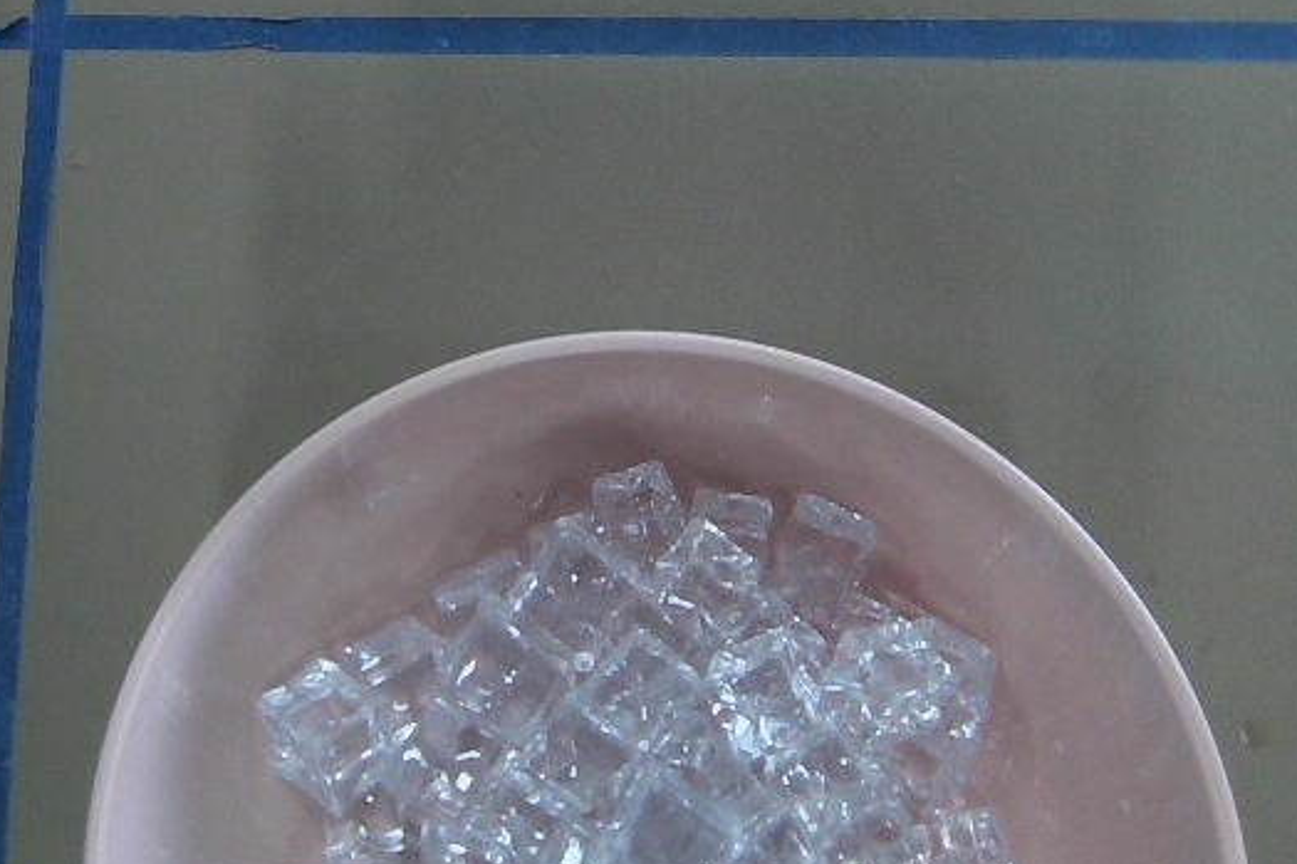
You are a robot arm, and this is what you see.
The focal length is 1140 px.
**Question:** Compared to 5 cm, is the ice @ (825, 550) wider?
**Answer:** No.

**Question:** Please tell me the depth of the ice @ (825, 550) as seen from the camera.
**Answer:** 26 cm.

